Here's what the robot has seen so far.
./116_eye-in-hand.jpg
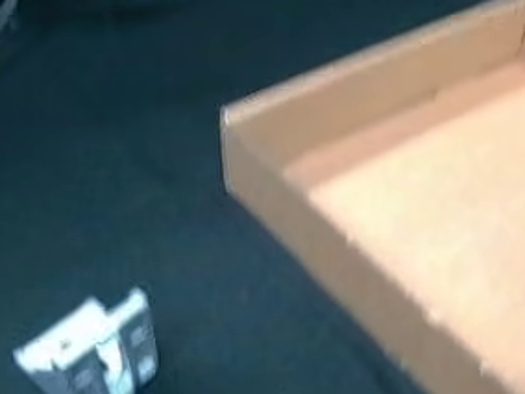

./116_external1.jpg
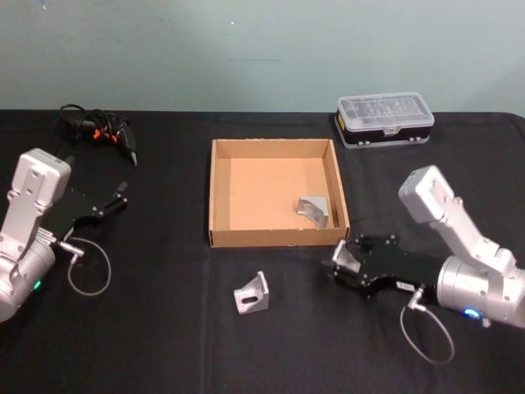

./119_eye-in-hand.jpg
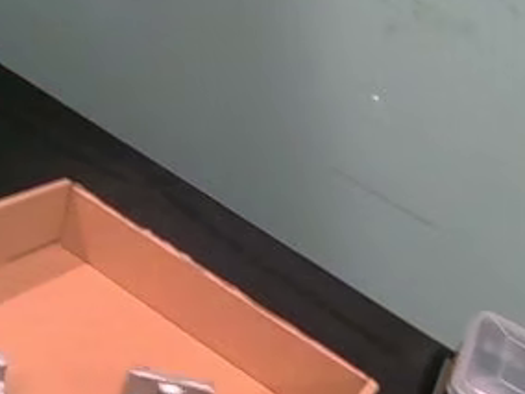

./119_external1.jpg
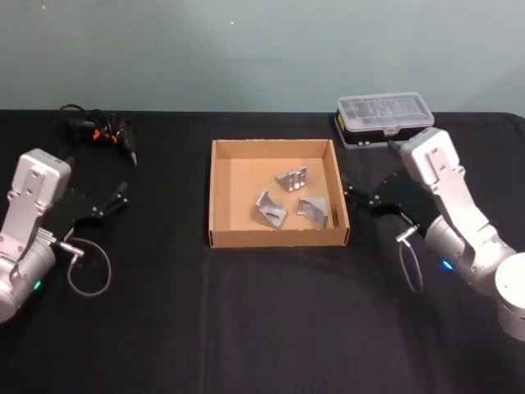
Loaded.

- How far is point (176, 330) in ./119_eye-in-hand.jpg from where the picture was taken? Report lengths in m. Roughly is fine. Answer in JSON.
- {"answer_m": 0.39}
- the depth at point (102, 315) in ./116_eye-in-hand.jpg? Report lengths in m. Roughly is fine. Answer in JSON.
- {"answer_m": 0.27}
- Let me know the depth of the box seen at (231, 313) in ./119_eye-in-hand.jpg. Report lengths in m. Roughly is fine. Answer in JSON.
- {"answer_m": 0.37}
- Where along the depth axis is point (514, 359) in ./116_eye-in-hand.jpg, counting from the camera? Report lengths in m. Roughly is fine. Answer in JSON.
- {"answer_m": 0.27}
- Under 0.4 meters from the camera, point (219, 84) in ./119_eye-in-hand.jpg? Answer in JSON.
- {"answer": false}
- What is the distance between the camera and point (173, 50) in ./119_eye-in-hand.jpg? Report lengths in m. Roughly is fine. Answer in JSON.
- {"answer_m": 0.85}
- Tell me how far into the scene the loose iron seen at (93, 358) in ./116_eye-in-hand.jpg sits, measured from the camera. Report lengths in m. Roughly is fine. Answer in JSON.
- {"answer_m": 0.23}
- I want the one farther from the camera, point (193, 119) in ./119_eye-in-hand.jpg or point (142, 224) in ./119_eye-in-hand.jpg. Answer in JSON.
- {"answer": "point (193, 119) in ./119_eye-in-hand.jpg"}
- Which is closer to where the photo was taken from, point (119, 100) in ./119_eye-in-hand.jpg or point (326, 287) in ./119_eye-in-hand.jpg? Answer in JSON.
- {"answer": "point (326, 287) in ./119_eye-in-hand.jpg"}
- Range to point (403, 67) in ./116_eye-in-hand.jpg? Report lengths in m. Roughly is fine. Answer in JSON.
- {"answer_m": 0.36}
